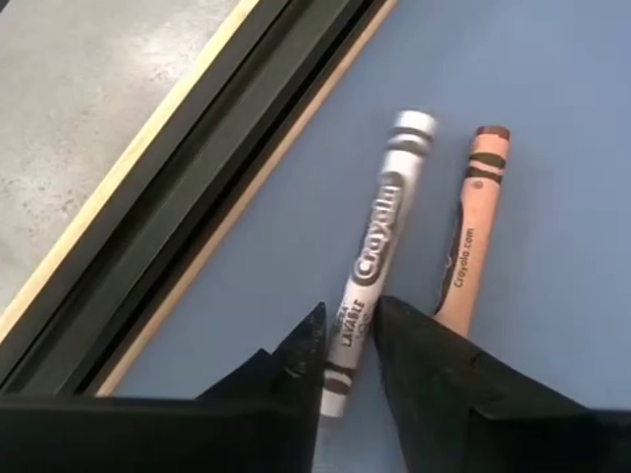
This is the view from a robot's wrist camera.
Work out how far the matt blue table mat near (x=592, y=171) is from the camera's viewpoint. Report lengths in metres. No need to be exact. 0.10 metres.
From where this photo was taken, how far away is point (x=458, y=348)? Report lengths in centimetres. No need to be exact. 7 centimetres.
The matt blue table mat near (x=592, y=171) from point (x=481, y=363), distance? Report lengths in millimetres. 64 millimetres.
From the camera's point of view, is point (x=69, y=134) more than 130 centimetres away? No.
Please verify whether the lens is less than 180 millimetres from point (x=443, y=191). Yes.
